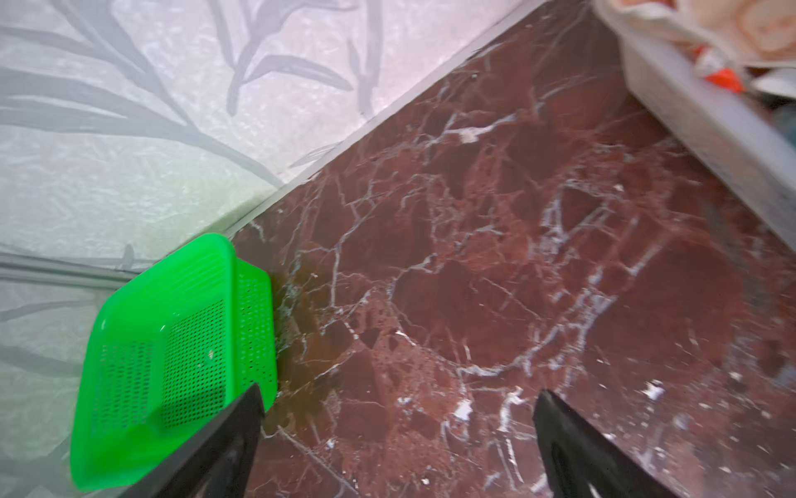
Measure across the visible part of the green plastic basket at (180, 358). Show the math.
Real size ≈ 36.1 cm
Opposite edges: (75, 411), (271, 302)
Apparent size = √((271 − 75)² + (411 − 302)²) = 224 px
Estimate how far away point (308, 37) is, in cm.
34.1
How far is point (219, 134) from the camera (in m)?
0.407
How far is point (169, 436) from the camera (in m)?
0.464
